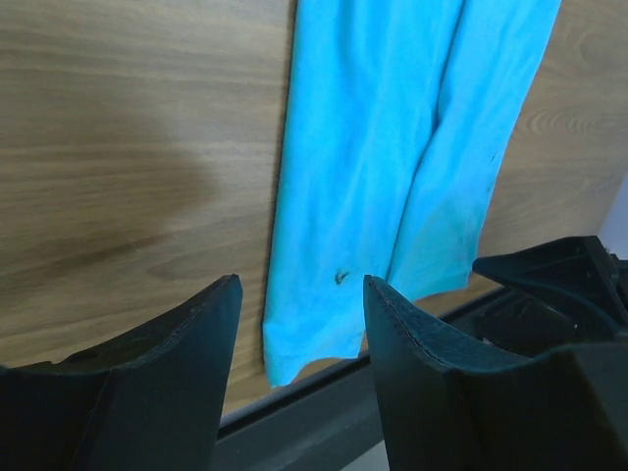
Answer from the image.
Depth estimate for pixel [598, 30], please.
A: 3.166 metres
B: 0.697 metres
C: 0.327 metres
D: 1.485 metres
C
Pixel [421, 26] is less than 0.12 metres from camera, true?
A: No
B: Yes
A
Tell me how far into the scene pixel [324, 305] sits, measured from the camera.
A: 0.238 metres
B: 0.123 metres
A
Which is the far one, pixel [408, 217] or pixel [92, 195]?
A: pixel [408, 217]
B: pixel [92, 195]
A
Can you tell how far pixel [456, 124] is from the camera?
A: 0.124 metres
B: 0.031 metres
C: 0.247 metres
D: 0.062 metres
C
